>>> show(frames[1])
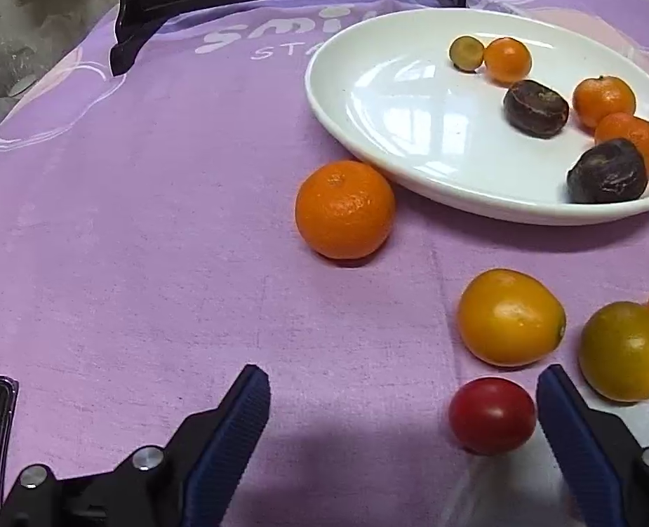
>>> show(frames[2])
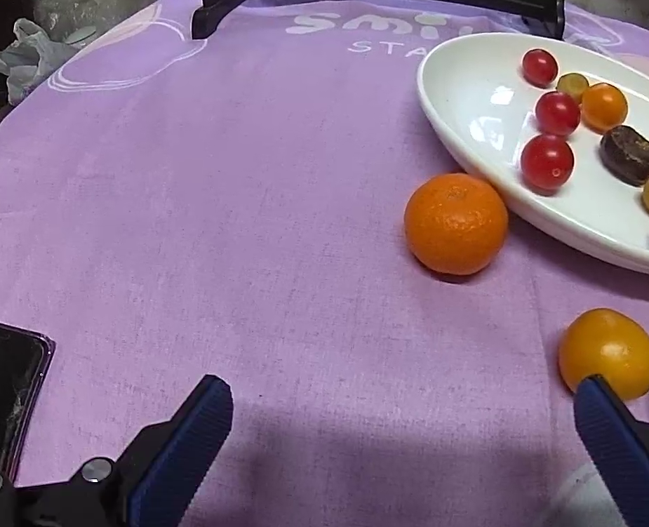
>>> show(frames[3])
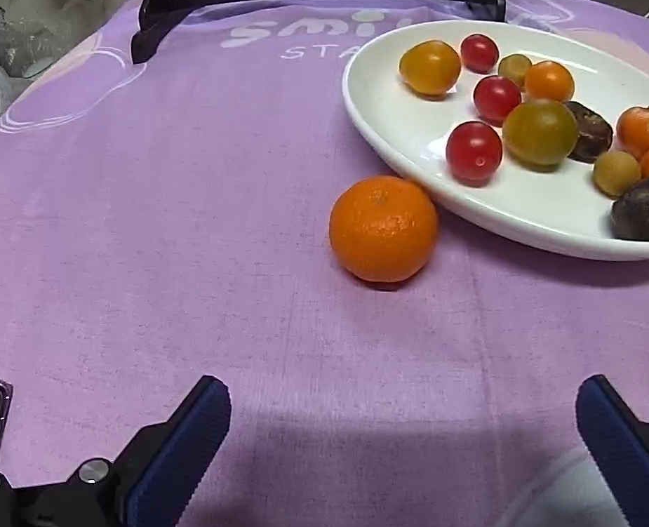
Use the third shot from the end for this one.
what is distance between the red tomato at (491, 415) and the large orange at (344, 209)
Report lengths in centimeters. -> 10.0 cm
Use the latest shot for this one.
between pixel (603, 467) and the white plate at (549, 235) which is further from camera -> the white plate at (549, 235)
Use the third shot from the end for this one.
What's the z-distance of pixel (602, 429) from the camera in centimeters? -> 7.3 cm
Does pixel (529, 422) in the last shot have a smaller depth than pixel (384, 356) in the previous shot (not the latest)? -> yes
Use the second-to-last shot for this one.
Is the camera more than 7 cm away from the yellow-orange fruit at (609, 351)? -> yes
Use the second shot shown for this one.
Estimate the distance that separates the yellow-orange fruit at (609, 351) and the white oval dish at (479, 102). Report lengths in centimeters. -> 20.0 cm
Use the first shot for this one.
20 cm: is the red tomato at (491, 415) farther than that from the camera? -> no
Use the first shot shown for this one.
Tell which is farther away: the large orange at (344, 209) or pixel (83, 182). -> pixel (83, 182)
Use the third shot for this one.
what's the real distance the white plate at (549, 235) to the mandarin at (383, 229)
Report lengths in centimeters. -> 6.5 cm
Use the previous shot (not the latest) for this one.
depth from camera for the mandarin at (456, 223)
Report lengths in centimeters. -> 16.7 cm
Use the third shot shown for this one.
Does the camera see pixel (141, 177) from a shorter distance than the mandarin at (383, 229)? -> no
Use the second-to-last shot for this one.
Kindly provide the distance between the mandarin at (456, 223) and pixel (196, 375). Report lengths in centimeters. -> 12.0 cm
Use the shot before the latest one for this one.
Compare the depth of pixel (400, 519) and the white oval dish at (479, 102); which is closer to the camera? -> pixel (400, 519)
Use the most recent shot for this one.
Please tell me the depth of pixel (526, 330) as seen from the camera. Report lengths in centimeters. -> 16.3 cm
